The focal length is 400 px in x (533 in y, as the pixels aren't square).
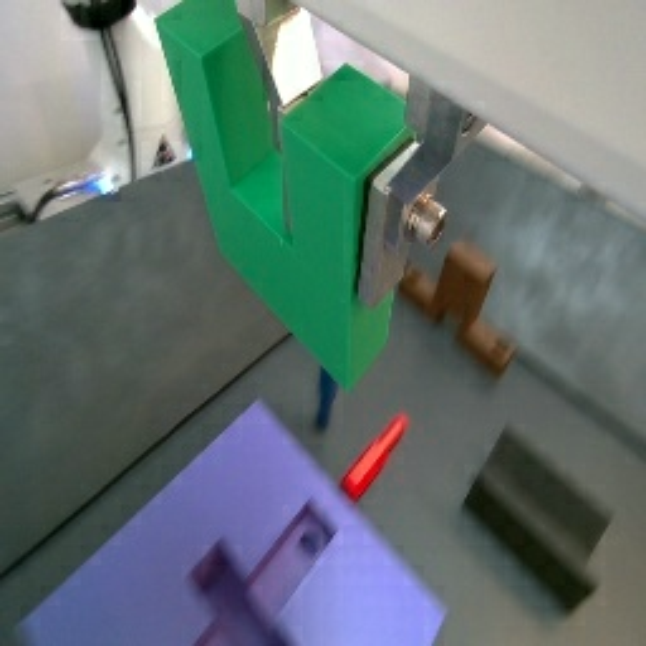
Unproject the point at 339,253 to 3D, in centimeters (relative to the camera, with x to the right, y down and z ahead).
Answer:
(0.8, -1.8, 13.2)

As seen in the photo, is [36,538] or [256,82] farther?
[36,538]

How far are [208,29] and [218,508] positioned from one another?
0.963 ft

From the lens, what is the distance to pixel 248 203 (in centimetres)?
17.1

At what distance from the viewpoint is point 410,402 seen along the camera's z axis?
51.2 cm

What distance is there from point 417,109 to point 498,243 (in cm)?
57.7

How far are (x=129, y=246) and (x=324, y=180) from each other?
372mm

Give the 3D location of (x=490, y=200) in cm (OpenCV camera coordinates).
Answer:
(27.9, -15.0, 62.6)

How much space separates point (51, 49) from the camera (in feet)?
2.203

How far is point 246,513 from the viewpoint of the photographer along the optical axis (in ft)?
1.150

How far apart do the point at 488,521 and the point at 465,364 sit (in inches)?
7.43

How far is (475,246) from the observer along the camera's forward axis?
2.057 feet

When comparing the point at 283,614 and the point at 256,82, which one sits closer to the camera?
the point at 256,82

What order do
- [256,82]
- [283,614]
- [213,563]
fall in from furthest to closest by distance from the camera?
[213,563]
[283,614]
[256,82]

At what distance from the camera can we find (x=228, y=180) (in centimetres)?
17.2

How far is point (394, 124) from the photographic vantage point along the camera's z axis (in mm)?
119

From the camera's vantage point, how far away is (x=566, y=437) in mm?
505

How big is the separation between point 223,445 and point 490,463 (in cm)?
30.7

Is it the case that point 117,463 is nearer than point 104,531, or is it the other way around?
point 104,531

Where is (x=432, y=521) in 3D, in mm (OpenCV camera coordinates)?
(126, 158, 423)

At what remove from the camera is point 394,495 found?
43.5 cm

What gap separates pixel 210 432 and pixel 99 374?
0.127m

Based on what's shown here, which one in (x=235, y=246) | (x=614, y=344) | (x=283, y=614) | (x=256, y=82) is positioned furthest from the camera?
(x=614, y=344)
